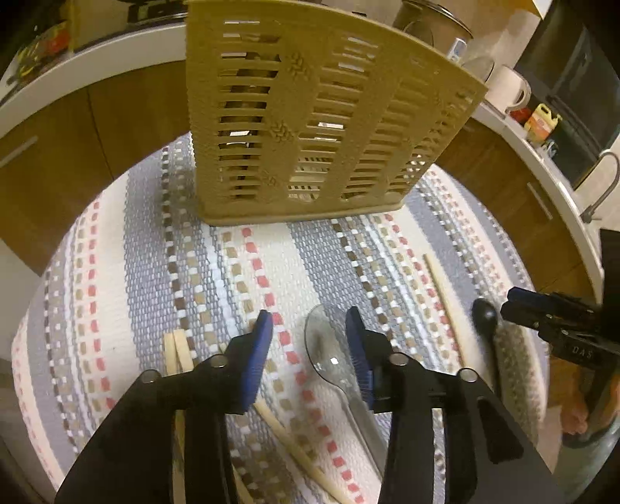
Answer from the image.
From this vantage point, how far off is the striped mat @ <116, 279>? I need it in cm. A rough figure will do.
12 cm

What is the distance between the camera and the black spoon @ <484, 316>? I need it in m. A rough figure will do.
0.17 m

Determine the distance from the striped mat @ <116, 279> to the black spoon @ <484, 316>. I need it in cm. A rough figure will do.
29 cm

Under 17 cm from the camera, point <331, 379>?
yep

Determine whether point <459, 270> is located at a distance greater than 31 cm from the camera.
nope

